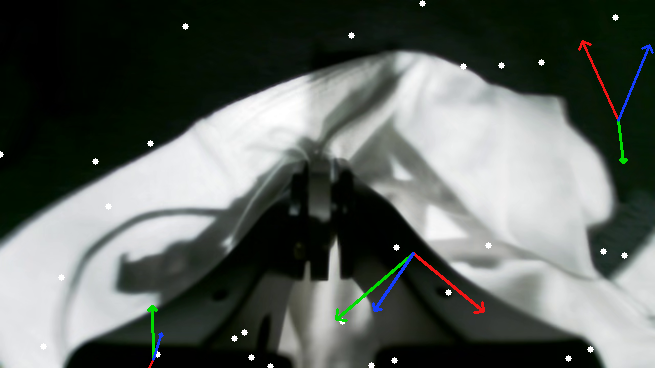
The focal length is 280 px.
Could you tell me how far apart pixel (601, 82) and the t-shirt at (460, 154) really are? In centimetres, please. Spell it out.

Seven centimetres

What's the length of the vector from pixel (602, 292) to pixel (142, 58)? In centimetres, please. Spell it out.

Twenty-two centimetres

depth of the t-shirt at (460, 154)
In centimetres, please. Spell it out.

Eleven centimetres

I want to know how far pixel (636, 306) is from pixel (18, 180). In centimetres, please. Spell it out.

Twenty-seven centimetres

